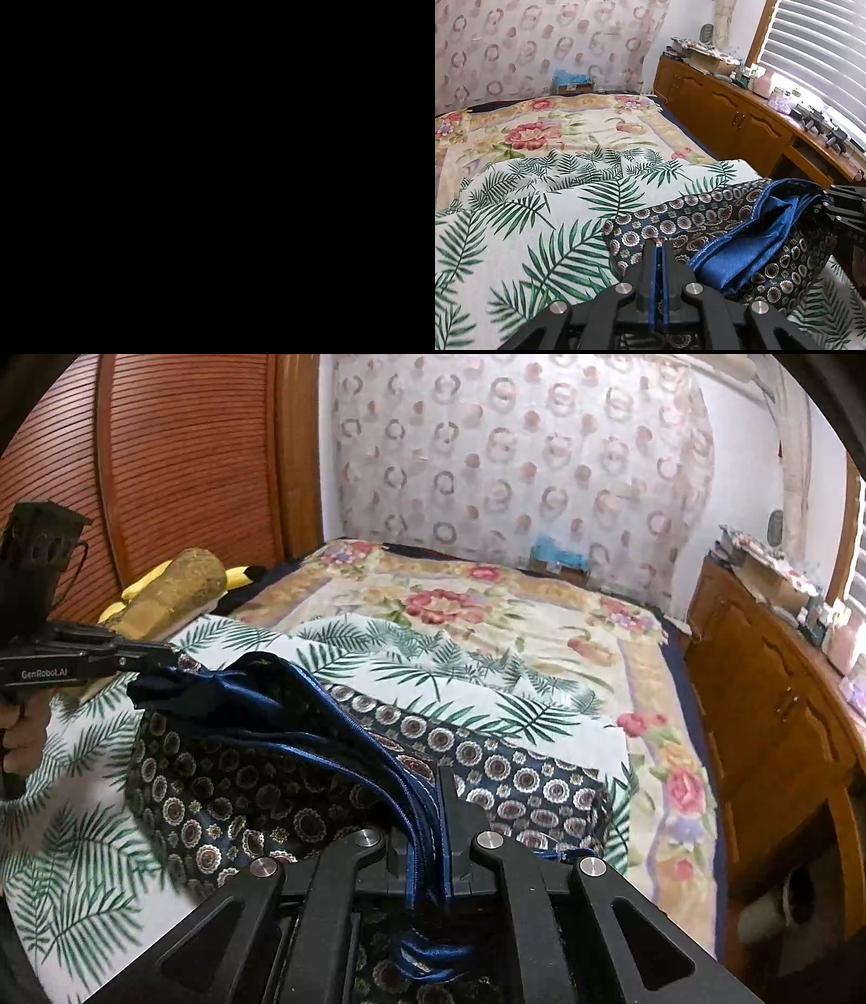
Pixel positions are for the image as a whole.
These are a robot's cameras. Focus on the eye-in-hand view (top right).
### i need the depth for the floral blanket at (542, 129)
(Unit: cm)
Roughly 85.5 cm from the viewpoint.

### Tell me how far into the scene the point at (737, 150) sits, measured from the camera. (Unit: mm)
Estimated at 1386 mm.

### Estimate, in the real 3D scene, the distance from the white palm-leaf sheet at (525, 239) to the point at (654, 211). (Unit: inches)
Straight line: 5.6 in.

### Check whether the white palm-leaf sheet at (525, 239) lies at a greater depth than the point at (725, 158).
No.

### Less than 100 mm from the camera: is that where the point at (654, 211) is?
No.

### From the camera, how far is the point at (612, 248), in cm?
19.5 cm or so.

